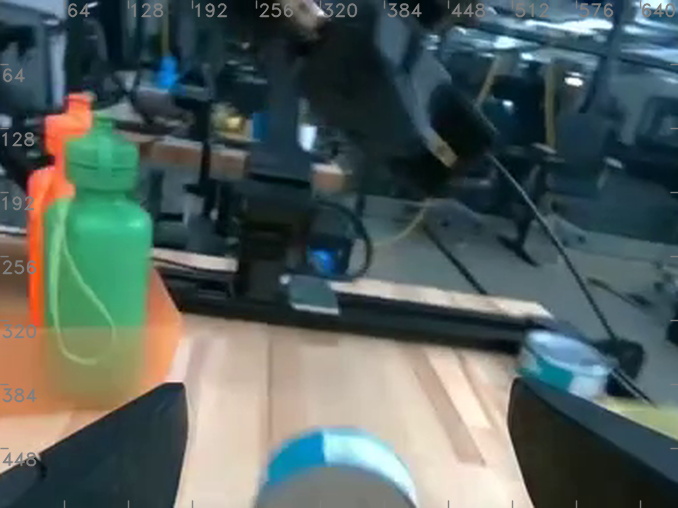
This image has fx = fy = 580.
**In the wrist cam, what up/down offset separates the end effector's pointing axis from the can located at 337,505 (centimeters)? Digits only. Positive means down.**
11.2

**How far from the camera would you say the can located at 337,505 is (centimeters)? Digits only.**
25.3

